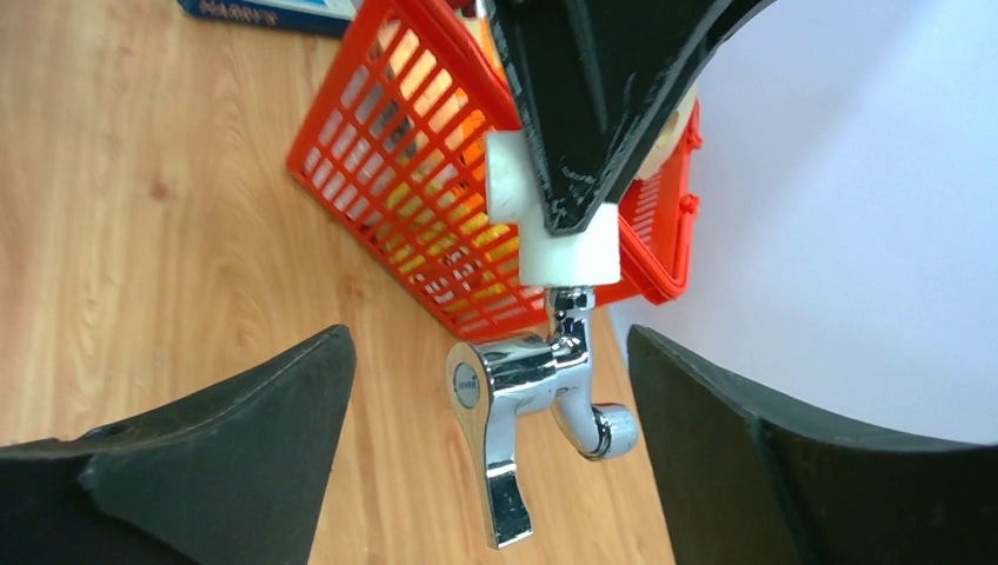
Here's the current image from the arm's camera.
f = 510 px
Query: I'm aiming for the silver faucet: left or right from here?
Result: I'm going with right.
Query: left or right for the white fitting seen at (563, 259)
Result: Going by the photo, right.
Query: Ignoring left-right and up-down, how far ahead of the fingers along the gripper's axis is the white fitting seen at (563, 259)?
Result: Around 33 mm forward.
